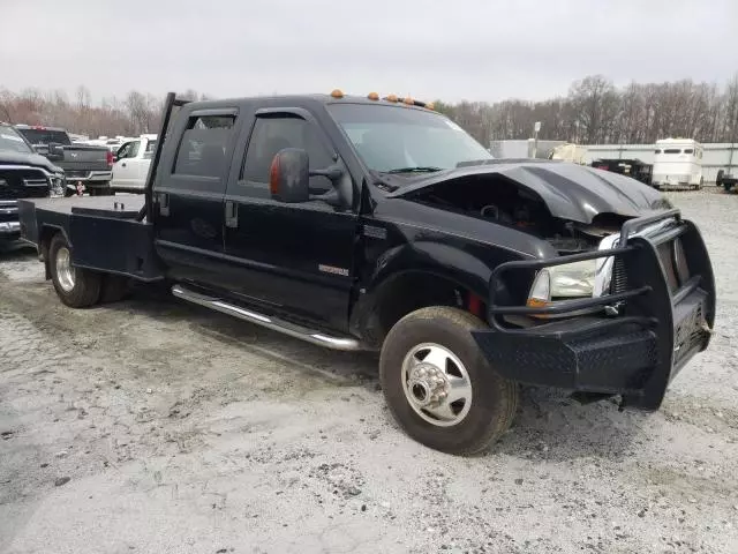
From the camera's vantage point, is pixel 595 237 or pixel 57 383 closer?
pixel 595 237

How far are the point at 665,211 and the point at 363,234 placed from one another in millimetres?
1765

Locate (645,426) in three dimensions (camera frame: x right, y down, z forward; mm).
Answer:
(1746, 944, 3902)

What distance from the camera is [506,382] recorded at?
322 centimetres

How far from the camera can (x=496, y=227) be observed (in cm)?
322

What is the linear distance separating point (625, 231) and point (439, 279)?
3.50ft

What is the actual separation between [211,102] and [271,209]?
1.40 meters

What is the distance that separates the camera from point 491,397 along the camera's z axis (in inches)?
127

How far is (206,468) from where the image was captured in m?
3.34

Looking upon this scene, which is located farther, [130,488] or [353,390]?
[353,390]

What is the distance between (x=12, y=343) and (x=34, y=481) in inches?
105

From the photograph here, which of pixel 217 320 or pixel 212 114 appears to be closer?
pixel 212 114

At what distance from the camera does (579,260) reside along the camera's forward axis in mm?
2936

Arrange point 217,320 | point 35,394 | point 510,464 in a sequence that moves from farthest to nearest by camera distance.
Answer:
point 217,320, point 35,394, point 510,464

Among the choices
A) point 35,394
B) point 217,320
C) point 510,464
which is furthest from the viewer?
point 217,320

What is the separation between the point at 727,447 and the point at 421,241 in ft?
7.15

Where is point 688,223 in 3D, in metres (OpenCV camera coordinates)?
(1.96, -0.33, 3.77)

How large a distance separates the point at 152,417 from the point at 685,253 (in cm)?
352

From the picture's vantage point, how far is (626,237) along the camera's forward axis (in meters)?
3.01

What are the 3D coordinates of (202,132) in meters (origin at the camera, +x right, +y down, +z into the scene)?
(-1.38, -1.20, 5.10)

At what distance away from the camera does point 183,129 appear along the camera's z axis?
5293mm

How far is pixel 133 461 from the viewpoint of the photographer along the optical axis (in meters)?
3.40

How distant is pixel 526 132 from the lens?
7969 cm
